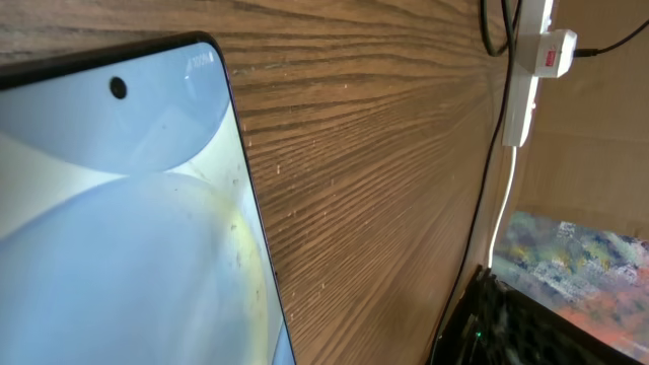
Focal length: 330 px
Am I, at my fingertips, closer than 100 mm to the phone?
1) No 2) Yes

2

